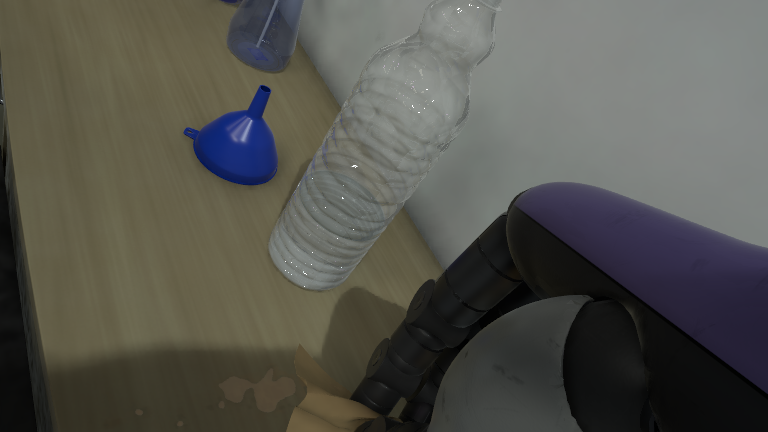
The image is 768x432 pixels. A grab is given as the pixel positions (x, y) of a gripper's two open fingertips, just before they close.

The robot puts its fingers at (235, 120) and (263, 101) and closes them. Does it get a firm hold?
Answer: Yes

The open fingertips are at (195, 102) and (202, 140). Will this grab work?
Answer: No

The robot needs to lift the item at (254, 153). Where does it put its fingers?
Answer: [[227, 108], [279, 118]]

